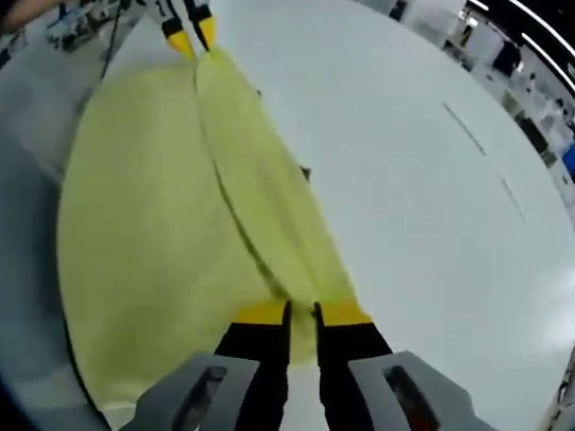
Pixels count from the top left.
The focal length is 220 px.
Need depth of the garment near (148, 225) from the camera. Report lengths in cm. 13.8 centimetres
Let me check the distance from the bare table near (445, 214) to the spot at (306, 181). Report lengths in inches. 5.8 inches
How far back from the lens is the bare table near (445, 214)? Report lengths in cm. 18.8 centimetres
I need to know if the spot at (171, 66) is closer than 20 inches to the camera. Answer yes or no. Yes
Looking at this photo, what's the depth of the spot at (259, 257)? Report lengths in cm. 14.2 centimetres
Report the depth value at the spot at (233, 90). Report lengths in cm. 20.5 centimetres
